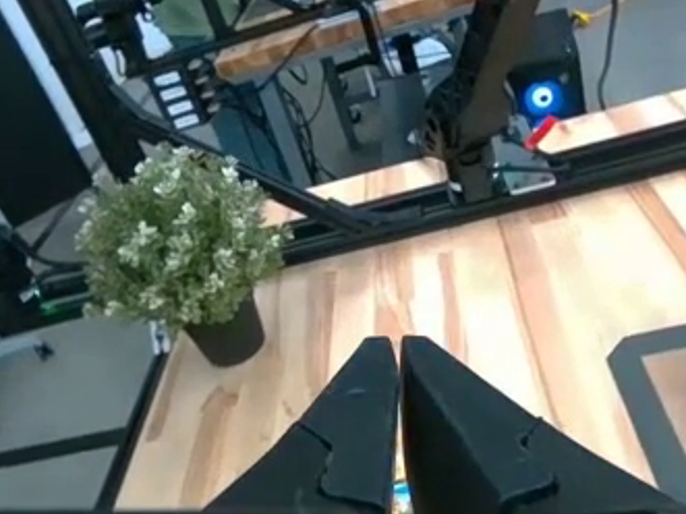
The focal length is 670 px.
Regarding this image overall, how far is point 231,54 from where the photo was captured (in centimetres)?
175.9

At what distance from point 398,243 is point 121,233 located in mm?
321

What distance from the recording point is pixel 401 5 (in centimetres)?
160.7

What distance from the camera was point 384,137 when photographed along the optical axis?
2629 millimetres

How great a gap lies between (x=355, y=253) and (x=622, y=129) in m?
0.36

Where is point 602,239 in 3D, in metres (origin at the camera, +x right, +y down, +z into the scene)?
(0.255, -0.018, 0.663)

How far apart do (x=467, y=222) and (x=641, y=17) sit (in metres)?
3.21

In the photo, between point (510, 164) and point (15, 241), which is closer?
point (510, 164)

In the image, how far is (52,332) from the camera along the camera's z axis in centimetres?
258.8

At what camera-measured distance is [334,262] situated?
786 mm

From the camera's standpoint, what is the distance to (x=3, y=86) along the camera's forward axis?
3.16 meters

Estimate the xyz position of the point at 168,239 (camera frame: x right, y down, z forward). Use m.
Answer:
(-0.145, -0.015, 0.562)

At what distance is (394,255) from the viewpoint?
0.76 m

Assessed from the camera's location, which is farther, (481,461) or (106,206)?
(106,206)

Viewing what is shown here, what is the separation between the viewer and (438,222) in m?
0.76

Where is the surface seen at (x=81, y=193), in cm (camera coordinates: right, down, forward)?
(-136.7, -33.2, 352.4)

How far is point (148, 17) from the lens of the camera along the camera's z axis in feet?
6.34

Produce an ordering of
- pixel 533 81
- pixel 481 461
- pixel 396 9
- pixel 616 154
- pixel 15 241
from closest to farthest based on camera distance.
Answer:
pixel 481 461 → pixel 616 154 → pixel 15 241 → pixel 396 9 → pixel 533 81

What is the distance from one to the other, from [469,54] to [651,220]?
0.810 feet

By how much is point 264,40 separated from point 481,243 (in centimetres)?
121.2

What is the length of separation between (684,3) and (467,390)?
12.980ft

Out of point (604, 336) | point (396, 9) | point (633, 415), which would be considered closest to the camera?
point (633, 415)

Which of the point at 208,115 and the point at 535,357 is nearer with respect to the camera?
the point at 535,357
